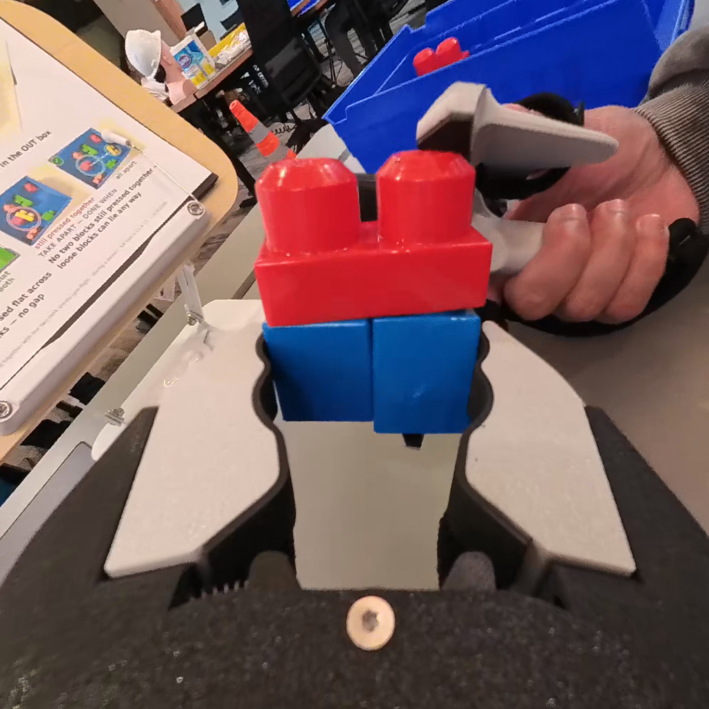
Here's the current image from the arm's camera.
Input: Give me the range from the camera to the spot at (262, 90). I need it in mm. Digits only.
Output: 2690
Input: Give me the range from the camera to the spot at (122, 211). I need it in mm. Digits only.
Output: 315
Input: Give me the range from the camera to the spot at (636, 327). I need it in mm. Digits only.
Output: 208
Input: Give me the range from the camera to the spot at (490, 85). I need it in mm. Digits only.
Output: 299
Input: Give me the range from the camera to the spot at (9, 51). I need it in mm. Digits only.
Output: 312
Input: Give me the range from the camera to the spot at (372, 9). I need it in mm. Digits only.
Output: 3045
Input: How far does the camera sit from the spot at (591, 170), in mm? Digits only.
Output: 173
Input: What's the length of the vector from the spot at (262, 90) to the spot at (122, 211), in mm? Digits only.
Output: 2955
